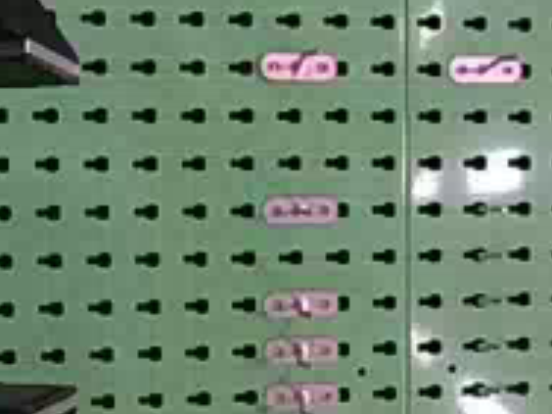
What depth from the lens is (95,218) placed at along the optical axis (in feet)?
2.221

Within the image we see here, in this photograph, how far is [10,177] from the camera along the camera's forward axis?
67.2cm

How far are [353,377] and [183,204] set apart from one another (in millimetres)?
260

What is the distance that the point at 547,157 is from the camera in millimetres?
656

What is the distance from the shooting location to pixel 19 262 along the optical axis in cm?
67.4

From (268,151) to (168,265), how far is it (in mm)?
157

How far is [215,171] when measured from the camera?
66.8 centimetres

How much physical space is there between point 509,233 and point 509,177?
0.060m

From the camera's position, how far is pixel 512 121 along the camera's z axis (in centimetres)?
65.8

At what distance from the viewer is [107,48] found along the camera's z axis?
668 millimetres

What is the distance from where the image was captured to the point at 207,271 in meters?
0.671

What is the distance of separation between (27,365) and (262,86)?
376 millimetres

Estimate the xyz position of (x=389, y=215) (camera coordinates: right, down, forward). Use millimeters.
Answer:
(121, 10, 668)

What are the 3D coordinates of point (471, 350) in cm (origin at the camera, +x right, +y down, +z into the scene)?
(21.6, 15.9, 67.5)

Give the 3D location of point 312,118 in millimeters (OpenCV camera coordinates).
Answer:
(40, -91, 664)

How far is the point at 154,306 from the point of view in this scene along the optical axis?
2.254 ft

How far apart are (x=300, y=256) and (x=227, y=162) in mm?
124

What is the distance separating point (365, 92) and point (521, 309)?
292mm
